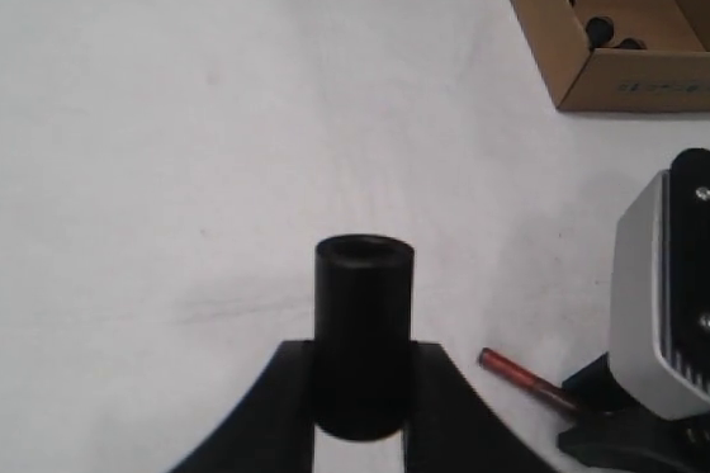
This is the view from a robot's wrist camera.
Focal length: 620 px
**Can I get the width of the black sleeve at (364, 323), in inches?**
0.7 inches

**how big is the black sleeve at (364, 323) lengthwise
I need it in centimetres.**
3.8 centimetres

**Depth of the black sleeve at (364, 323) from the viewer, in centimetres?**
10.9 centimetres

